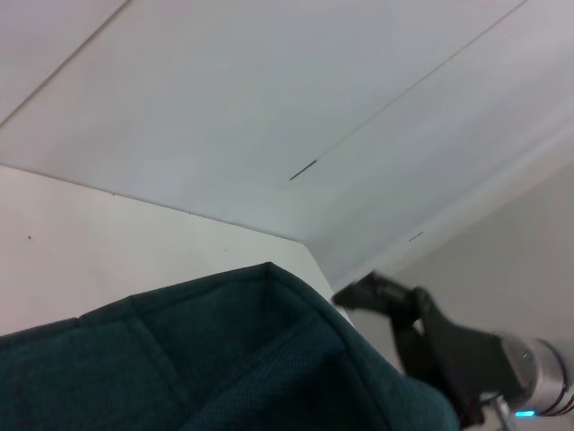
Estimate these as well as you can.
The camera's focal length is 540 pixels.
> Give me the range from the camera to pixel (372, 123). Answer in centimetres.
66.0 centimetres
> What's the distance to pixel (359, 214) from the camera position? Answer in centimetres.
94.1 centimetres
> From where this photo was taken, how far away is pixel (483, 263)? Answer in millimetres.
1394 millimetres
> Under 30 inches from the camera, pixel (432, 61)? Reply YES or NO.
YES
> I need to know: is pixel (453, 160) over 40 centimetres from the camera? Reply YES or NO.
YES
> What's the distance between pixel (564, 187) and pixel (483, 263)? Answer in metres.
0.264 metres
